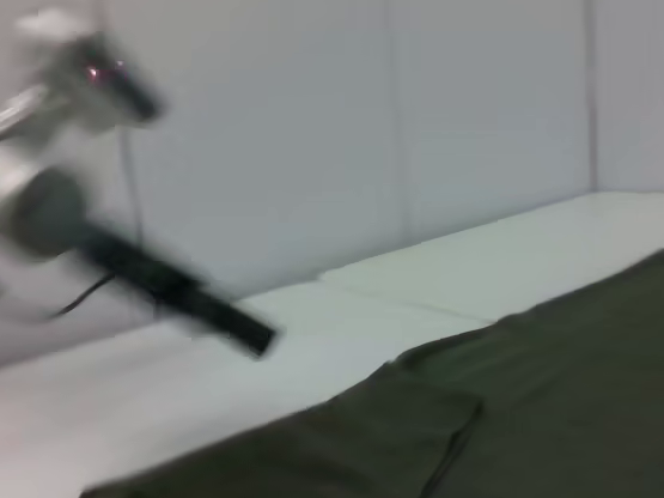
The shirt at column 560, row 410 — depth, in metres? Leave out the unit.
0.482
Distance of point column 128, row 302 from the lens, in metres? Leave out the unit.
0.833
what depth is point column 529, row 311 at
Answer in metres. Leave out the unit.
0.690
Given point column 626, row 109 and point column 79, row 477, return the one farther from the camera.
point column 626, row 109
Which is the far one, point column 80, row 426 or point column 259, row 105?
point column 259, row 105
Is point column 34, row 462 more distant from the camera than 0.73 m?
no
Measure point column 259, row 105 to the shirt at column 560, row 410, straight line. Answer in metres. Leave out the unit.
0.556
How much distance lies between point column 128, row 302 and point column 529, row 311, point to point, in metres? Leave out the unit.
0.443
